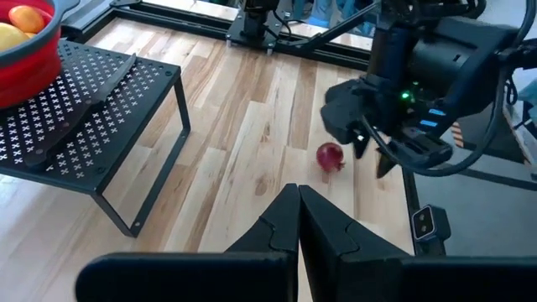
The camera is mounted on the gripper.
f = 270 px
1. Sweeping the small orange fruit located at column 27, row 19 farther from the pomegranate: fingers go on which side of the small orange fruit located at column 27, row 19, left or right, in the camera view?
right
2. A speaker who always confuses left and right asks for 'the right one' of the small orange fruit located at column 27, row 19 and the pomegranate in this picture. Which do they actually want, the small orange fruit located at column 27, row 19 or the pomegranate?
the small orange fruit
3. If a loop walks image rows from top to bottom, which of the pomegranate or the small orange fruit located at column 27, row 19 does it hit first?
the small orange fruit
